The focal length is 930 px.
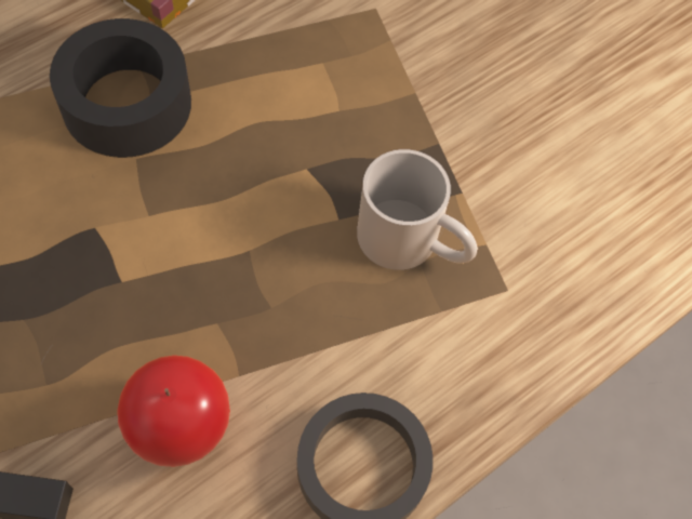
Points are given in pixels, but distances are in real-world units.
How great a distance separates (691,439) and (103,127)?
1203mm

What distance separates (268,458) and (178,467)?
0.220ft

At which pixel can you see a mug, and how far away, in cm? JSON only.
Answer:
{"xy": [408, 199], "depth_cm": 80.4}

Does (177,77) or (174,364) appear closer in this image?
(174,364)

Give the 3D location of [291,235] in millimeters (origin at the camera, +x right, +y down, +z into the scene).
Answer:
(-46, -21, 791)

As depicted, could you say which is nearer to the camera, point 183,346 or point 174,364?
point 174,364

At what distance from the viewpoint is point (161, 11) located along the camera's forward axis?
0.863 meters

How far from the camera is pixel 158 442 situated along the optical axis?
2.115ft

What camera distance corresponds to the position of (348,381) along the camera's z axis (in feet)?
2.417

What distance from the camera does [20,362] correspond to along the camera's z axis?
2.394 feet

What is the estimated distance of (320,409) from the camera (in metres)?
0.701

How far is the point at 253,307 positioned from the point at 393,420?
149mm

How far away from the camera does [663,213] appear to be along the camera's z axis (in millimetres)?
820

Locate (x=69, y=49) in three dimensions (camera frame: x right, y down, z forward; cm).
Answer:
(-23.8, -18.1, 80.7)

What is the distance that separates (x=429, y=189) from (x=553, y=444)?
91.8 cm

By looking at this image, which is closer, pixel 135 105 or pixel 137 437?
pixel 137 437

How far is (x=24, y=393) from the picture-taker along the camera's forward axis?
719mm

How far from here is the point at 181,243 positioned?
0.783 meters

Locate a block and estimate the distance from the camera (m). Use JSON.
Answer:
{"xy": [26, 496], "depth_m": 0.660}
